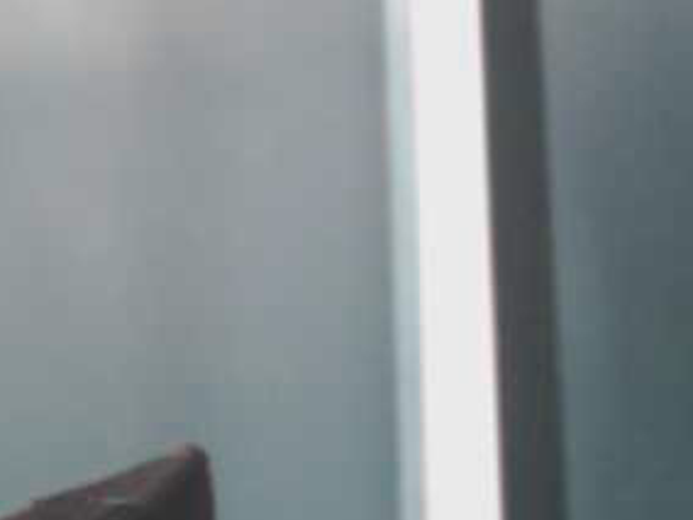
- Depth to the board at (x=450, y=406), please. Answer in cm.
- Roughly 38.2 cm from the viewpoint.
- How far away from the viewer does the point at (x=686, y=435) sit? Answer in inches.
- Close to 14.7 in.
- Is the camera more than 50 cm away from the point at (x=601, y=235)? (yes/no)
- no
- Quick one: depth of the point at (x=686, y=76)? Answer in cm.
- The depth is 41.0 cm.
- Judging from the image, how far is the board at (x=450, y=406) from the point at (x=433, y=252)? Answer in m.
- They're about 0.040 m apart.
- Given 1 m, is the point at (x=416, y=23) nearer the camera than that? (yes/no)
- yes
